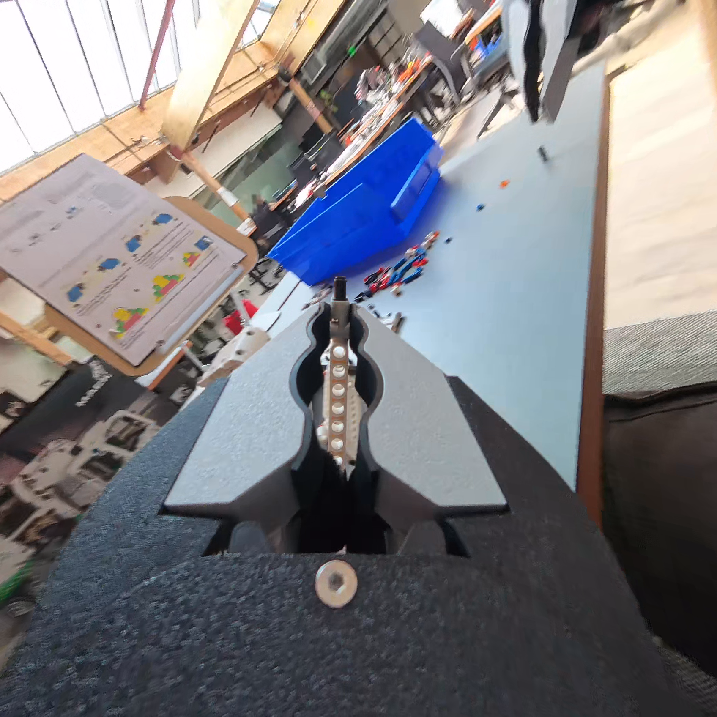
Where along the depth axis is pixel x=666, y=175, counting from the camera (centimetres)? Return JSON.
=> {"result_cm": 131.1}
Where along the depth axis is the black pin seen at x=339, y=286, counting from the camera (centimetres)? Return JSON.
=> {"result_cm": 13.1}
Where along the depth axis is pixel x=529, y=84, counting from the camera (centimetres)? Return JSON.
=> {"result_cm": 33.3}
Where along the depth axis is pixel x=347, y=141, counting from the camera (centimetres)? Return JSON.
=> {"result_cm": 474.3}
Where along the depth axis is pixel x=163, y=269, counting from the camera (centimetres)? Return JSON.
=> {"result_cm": 61.2}
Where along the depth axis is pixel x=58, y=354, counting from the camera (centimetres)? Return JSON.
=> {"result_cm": 409.7}
